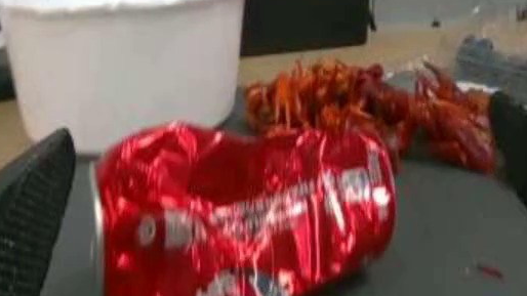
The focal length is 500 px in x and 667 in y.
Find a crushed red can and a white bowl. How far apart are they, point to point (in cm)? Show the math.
Crushed red can: pixel (221, 228), depth ≈ 21.2 cm
White bowl: pixel (122, 56), depth ≈ 35.0 cm
Gap across the image ≈ 9.5 cm
Depth gap = 35.0 − 21.2 = 13.8 cm
Distance = √(gap across the image² + depth gap²) = √(9.5² + 13.8²) = 16.8 cm
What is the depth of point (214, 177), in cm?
21.9
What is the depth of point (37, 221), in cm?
9.9
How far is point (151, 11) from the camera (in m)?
0.346
